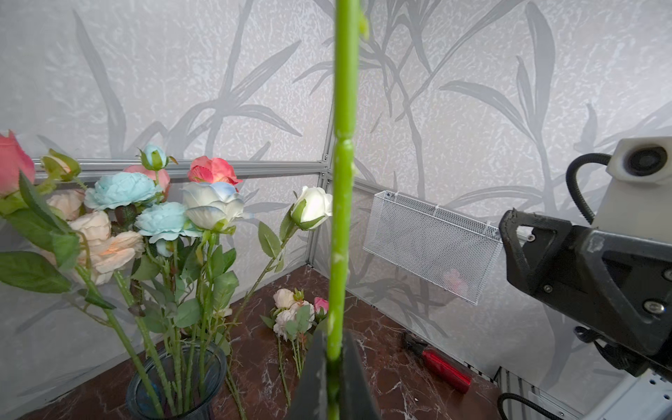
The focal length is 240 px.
Operator: Less than 30 centimetres from the camera: is that where point (604, 76) is? Answer yes or no.
Robot: no
Operator: Compare the depth of point (535, 45) and point (496, 297). Which is farther?
Robot: point (496, 297)
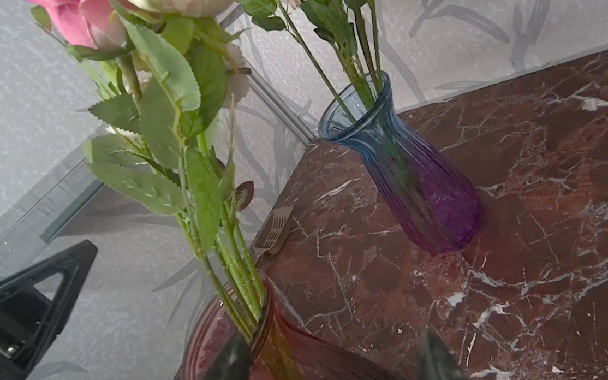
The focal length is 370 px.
Operator: Less than 80 centimetres from the camera: is that where point (530, 318) is? Answer yes or no.
Robot: yes
Operator: Compare the depth of point (532, 348) and point (202, 55). Which is farther?
Robot: point (532, 348)
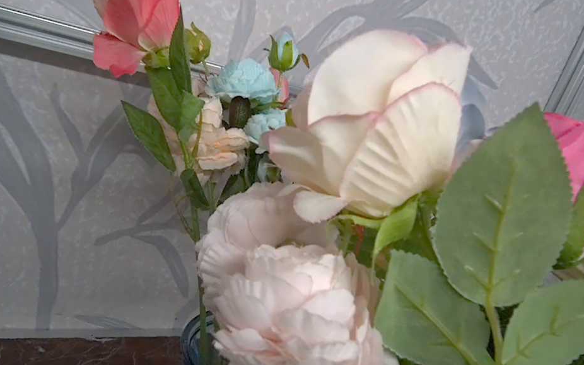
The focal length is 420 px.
Operator: Less than 80 centimetres from the camera: is that where point (60, 118) is? Answer yes or no.
Robot: yes
Operator: Compare the depth of point (143, 363) and point (522, 7). Which is farther?
Robot: point (522, 7)
